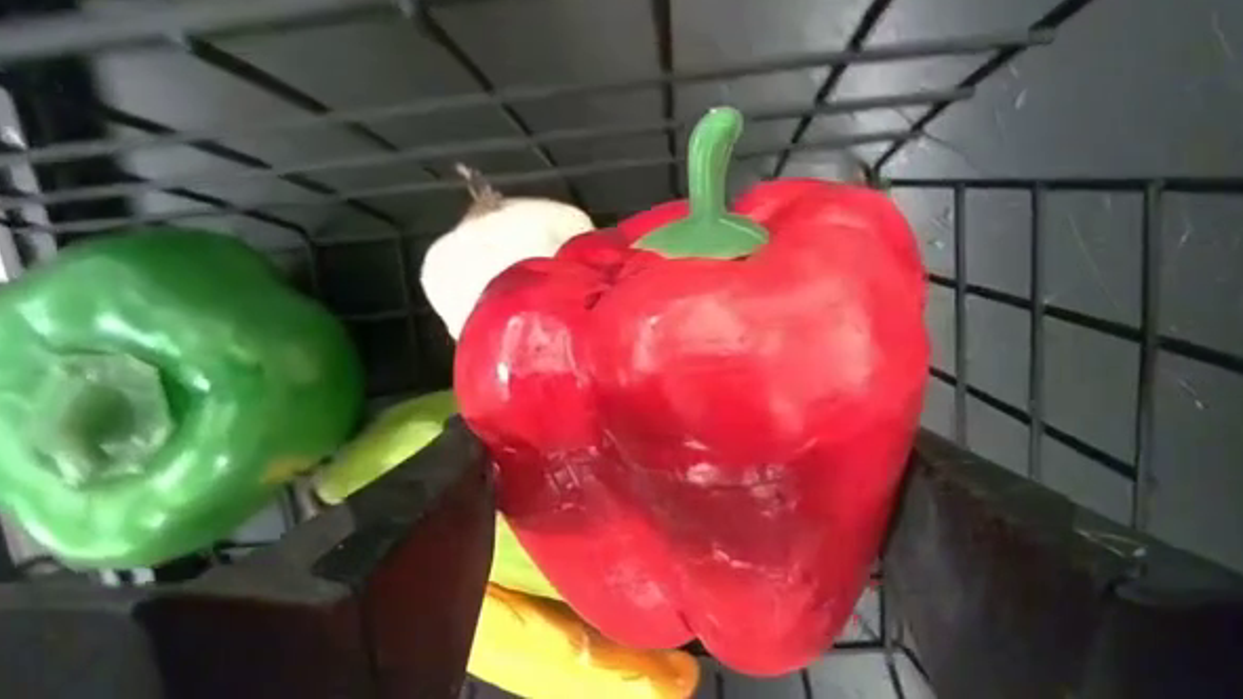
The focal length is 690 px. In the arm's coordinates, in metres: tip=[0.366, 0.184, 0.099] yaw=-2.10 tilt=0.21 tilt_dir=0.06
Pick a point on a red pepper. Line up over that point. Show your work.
Red pepper: pixel (685, 415)
Going straight down, the gripper lands at: (686, 445)
Offset right in the picture ~ 0.001 m
Offset up in the picture ~ 0.014 m
Picture right, in the arm's axes = (cos(yaw), sin(yaw)) = (cos(-2.10), sin(-2.10)) = (-0.505, -0.863)
Picture up, in the arm's axes = (-sin(yaw), cos(yaw)) = (0.863, -0.505)
Move = offset right * picture right + offset up * picture up = 0.001 * (-0.505, -0.863) + 0.014 * (0.863, -0.505) = (0.012, -0.008) m
Target = tip + move = (0.366, 0.184) + (0.012, -0.008) = (0.378, 0.176) m
Length of the move = sqrt(0.012**2 + (-0.008)**2) = 0.014 m
Lined up before moving (within 0.02 m)? 0.014 < 0.02, so yes
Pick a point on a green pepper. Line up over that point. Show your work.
Green pepper: pixel (135, 392)
Going straight down, the gripper lands at: (686, 445)
Offset right in the picture ~ -0.115 m
Offset up in the picture ~ 0.001 m
Picture right, in the arm's axes = (cos(yaw), sin(yaw)) = (cos(-2.10), sin(-2.10)) = (-0.505, -0.863)
Picture up, in the arm's axes = (-sin(yaw), cos(yaw)) = (0.863, -0.505)
Move = offset right * picture right + offset up * picture up = -0.115 * (-0.505, -0.863) + 0.001 * (0.863, -0.505) = (0.059, 0.099) m
Target = tip + move = (0.366, 0.184) + (0.059, 0.099) = (0.425, 0.283) m
Length of the move = sqrt(0.059**2 + 0.099**2) = 0.115 m
Lined up before moving (within 0.02 m)? 0.115 >= 0.02, so no
